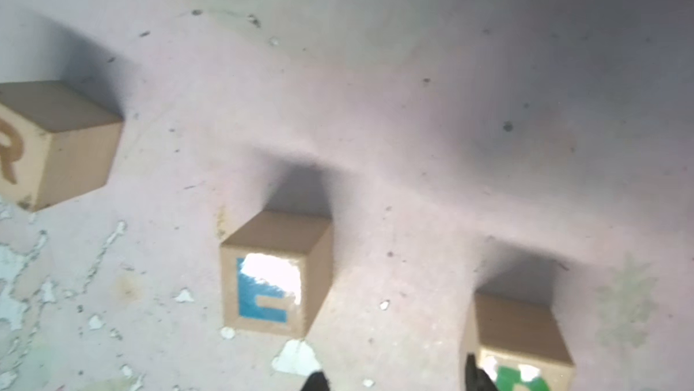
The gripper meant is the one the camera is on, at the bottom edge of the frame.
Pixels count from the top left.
the wooden block near <39, 136> depth along approach from the gripper tips = 5.0 centimeters
EE-frame vertical error the wooden block near <39, 136> = Up: 4.0 centimeters
the wooden block near <39, 136> lateral offset from the fingertips = Left: 11.1 centimeters
